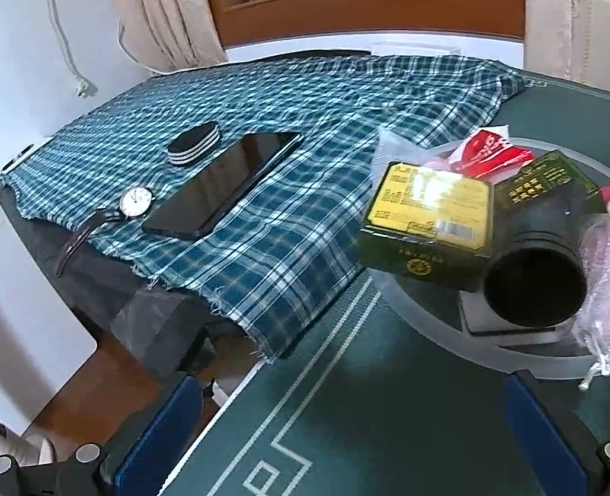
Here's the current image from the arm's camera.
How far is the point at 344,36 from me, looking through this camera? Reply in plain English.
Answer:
It's 691 millimetres away.
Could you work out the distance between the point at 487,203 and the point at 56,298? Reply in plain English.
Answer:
The distance is about 1312 millimetres.
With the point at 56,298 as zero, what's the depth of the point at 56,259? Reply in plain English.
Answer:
My estimate is -759 millimetres.
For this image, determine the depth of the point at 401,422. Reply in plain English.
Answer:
That's 162 millimetres.
